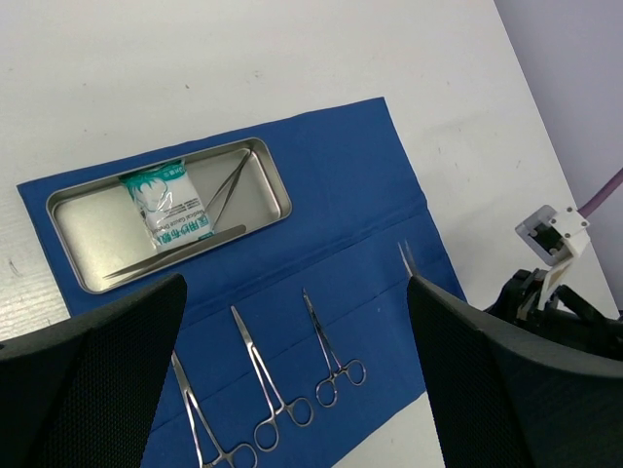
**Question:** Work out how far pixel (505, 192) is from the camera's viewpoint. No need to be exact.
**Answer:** About 60cm

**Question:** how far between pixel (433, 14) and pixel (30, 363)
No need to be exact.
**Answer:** About 69cm

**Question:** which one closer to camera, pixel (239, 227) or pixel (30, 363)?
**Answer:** Pixel (30, 363)

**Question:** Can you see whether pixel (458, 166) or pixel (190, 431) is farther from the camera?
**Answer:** Pixel (458, 166)

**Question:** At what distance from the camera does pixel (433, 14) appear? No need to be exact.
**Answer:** About 59cm

